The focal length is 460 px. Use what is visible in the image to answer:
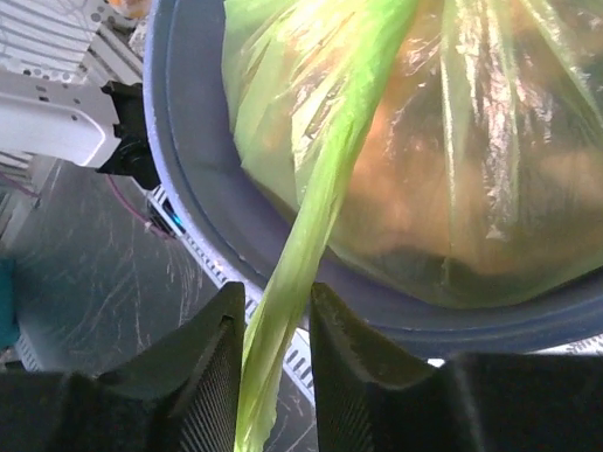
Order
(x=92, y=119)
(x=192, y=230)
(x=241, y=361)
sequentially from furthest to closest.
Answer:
(x=92, y=119) → (x=192, y=230) → (x=241, y=361)

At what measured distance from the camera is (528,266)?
0.440ft

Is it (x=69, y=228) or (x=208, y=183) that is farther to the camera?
(x=69, y=228)

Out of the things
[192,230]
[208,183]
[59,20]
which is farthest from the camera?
[59,20]

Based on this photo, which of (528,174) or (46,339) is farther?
(46,339)

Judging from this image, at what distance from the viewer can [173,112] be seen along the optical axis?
0.708 ft

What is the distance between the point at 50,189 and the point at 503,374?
0.811 meters

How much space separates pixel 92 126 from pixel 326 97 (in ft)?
0.987

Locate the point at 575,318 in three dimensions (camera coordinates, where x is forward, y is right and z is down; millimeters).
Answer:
(120, 71, 24)

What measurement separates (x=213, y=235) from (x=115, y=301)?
49.4 cm

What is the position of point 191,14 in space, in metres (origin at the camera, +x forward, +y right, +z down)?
(0.223, -0.055, -0.105)

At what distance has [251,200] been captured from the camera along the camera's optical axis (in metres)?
0.216

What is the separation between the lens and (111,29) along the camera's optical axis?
2.261 feet

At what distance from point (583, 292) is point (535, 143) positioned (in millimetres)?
43

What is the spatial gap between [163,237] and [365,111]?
49.0 centimetres

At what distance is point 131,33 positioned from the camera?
2.272 feet

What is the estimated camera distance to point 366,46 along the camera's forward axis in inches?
5.35

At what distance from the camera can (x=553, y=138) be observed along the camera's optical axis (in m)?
0.129

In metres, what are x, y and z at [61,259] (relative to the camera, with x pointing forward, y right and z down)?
(0.689, -0.377, 0.053)

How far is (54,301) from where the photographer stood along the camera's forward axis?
2.261ft

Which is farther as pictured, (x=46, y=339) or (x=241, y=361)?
(x=46, y=339)

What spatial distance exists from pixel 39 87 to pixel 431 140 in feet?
1.114

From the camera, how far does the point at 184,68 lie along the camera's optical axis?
0.223 metres
